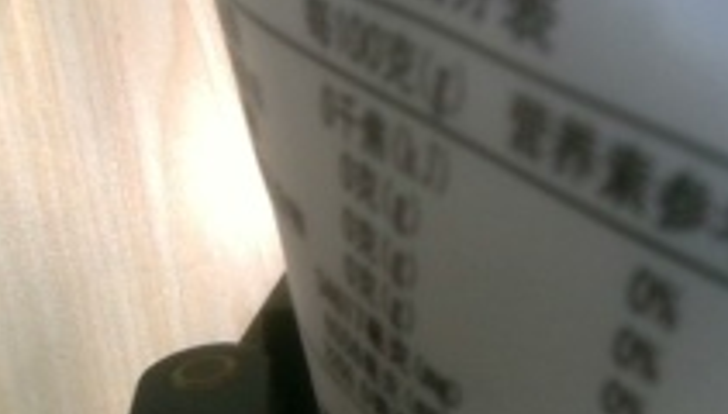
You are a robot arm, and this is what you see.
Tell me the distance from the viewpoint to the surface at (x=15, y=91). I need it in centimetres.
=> 16.0 cm
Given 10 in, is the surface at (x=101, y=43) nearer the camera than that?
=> yes
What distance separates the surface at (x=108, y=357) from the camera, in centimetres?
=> 16.6 cm
